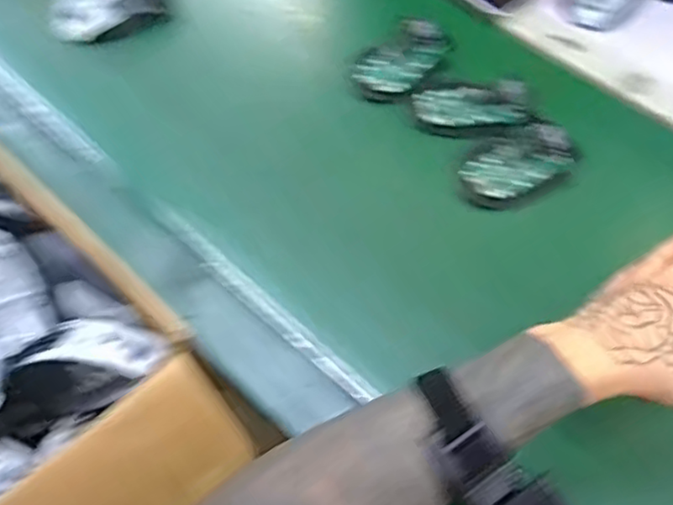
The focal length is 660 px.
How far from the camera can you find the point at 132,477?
417 millimetres

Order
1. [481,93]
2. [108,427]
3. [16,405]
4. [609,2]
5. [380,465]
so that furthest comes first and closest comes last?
1. [609,2]
2. [481,93]
3. [16,405]
4. [108,427]
5. [380,465]

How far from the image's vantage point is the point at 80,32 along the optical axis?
0.69m

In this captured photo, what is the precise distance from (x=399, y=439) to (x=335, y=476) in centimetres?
3.6

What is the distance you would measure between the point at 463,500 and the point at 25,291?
37.4 centimetres

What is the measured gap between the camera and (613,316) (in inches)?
13.67

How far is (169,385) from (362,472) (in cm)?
18.4

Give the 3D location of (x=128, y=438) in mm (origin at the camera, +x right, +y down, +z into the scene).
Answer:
(-126, 115, 418)

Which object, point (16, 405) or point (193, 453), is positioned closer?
point (193, 453)

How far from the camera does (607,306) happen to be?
1.169 feet

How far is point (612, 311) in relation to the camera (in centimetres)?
35.2

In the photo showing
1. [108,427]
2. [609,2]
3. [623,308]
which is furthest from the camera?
[609,2]

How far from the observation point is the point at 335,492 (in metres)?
0.30

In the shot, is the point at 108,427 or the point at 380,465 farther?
the point at 108,427

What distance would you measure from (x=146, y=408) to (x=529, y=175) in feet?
1.19

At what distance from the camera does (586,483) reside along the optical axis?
1.384ft

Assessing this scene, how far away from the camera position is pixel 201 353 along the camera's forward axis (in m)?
0.46

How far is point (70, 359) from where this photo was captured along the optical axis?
441mm

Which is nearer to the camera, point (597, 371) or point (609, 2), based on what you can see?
point (597, 371)

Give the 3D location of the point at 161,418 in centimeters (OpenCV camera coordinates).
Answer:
(-11.0, 10.7, 43.3)

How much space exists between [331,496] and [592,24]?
1.976 ft

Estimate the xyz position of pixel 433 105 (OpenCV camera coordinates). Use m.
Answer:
(0.093, -0.136, 0.621)
